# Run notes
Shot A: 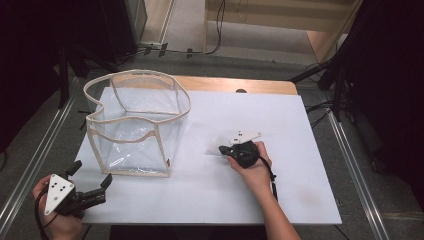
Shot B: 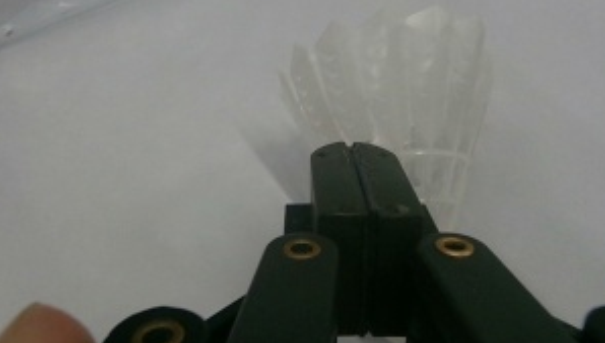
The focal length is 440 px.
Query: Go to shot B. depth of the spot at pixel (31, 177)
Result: Around 0.154 m
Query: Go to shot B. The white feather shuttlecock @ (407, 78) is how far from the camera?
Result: Around 0.151 m
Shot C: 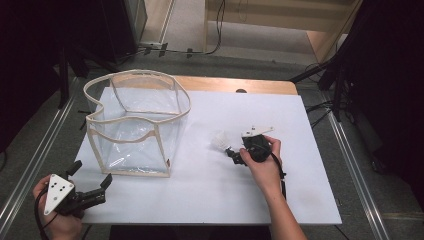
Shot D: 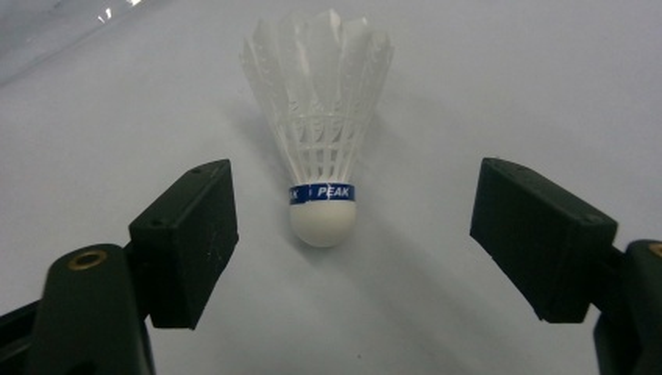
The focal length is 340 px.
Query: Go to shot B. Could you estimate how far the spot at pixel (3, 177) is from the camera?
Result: Around 0.154 m
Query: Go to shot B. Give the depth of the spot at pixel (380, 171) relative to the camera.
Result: Around 0.101 m
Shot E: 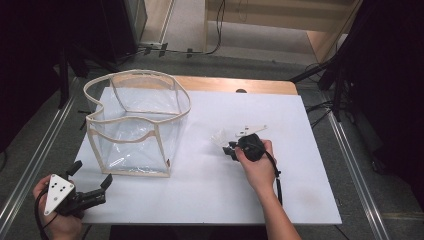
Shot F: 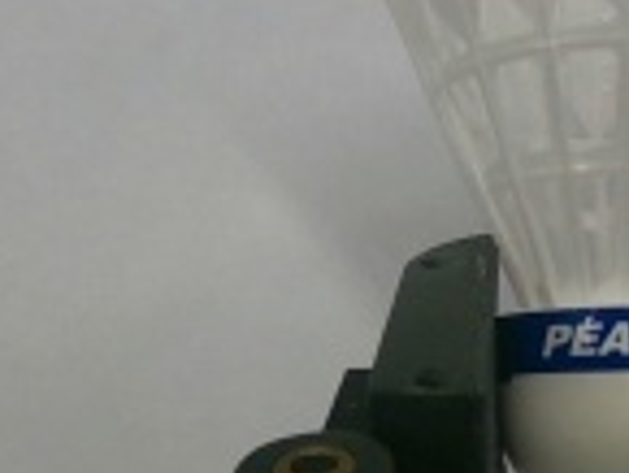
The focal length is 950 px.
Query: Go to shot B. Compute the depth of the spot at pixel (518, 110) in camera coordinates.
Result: Around 0.162 m
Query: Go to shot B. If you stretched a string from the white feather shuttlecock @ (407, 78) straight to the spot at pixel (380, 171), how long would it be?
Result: Around 0.062 m
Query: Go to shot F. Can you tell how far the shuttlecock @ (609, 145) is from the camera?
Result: Around 0.096 m
